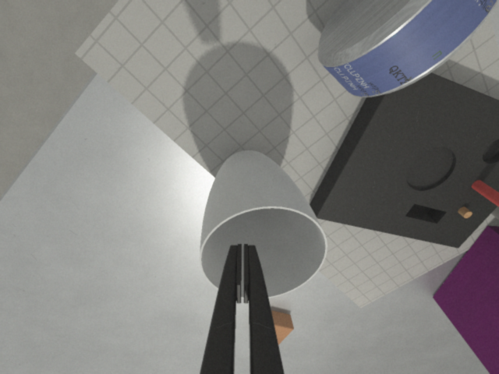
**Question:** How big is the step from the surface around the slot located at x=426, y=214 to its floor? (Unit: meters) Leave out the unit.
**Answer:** 0.016

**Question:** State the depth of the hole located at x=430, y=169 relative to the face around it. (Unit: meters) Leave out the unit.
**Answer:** 0.004

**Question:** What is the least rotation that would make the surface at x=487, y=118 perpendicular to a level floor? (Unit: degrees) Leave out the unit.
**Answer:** 90

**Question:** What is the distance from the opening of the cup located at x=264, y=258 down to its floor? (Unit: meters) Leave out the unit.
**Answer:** 0.095

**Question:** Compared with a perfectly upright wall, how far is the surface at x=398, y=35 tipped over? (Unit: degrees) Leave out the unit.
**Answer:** 67

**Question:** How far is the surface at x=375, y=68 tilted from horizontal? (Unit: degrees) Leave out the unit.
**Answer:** 46

